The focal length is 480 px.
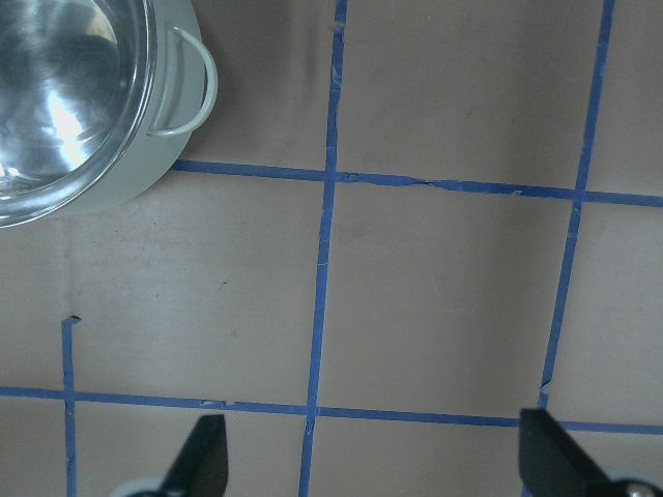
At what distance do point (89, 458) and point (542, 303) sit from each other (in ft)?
1.595

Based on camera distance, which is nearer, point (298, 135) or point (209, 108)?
point (209, 108)

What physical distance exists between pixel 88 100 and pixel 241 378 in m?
0.287

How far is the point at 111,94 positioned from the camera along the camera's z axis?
387 millimetres

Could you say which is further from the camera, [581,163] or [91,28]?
[581,163]

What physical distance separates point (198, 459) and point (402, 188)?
360 mm

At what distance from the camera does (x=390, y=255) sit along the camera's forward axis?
46.1 centimetres

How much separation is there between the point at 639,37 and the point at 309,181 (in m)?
0.322

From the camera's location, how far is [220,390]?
0.485 meters

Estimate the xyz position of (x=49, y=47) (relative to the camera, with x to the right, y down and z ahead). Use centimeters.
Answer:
(-22.7, -16.1, 38.2)

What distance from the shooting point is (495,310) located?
0.473 meters

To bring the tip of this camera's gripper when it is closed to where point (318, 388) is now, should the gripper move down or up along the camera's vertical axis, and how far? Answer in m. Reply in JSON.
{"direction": "down", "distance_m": 0.084}

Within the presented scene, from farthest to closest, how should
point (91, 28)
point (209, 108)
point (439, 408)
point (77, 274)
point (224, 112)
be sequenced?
point (439, 408) > point (77, 274) > point (224, 112) > point (91, 28) > point (209, 108)

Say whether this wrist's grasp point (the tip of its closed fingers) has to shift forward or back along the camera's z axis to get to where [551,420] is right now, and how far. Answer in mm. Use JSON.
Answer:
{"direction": "back", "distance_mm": 26}

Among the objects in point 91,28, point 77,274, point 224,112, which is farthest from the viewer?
point 77,274

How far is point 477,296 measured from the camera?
47.0cm

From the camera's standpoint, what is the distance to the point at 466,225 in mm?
456

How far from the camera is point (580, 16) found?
1.384 feet

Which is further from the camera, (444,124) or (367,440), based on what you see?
(367,440)

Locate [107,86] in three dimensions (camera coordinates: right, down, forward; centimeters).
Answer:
(-18.2, -13.0, 38.6)

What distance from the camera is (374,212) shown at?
1.485 ft

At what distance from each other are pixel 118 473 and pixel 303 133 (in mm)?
398

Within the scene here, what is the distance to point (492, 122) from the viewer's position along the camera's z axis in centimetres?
43.8

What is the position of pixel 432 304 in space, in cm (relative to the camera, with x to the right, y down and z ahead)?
(9.6, 5.5, 47.1)

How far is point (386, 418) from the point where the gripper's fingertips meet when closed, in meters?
0.355

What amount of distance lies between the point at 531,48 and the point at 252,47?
0.811ft

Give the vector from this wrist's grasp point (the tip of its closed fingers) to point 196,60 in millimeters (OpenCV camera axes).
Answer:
(-110, -193, 186)
